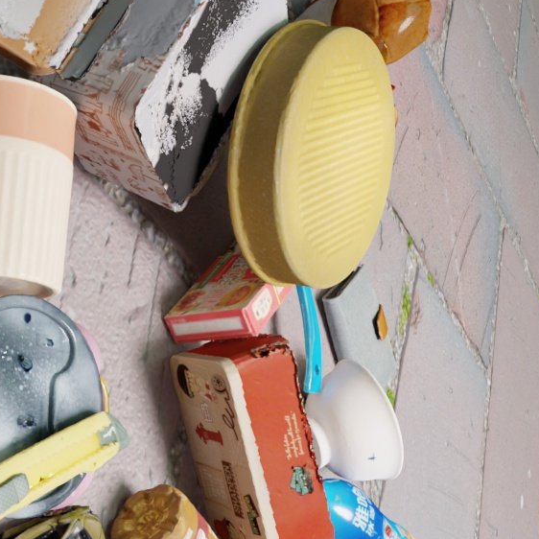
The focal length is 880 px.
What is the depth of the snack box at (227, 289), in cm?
70.8
